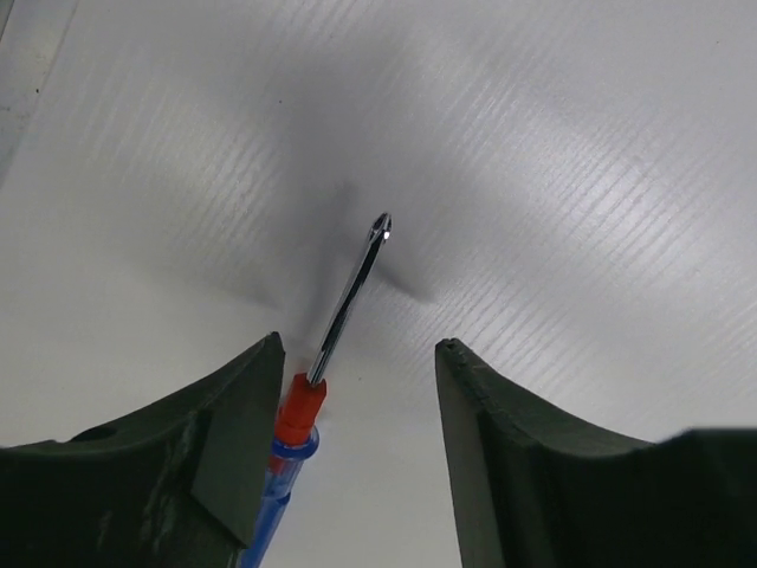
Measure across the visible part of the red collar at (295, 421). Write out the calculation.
True span ≈ 2.5 cm
Edges: (286, 445), (310, 383)
Apparent span = √((310 − 286)² + (445 − 383)²) = 66 px
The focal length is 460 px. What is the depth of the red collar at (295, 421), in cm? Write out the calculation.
Distance from the camera = focal length × true span / apparent span = 460 × 2.5 / 66 = 17.4 cm
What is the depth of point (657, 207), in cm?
15.3
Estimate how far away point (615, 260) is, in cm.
16.1
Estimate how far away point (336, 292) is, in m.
0.163
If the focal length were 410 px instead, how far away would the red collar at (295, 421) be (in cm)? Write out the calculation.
Distance from the camera = focal length × true span / apparent span = 410 × 2.5 / 66 = 15.5 cm
